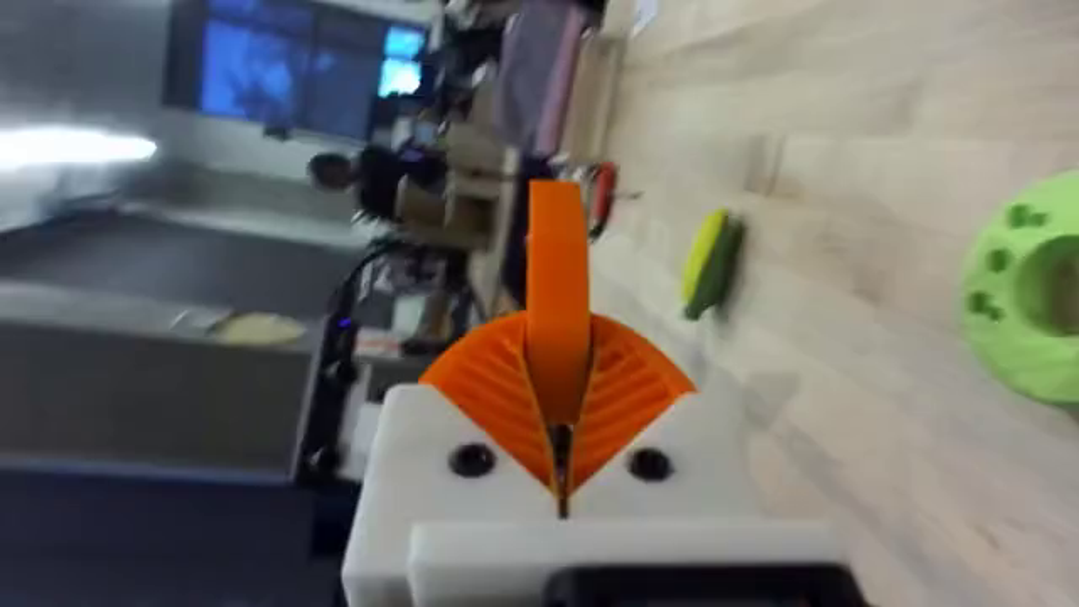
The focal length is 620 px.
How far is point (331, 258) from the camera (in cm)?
607.9
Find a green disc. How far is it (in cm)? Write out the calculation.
Location: (1020, 334)
Endpoints: (1019, 196), (1019, 392)
Span in pixels = 392 − 196 = 196 px
Real span ≈ 7.8 cm
Distance from the camera = focal length × real span ÷ span in pixels = 620 × 7.8 ÷ 196 = 24.7 cm
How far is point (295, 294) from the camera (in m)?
5.282
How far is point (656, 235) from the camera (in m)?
0.639
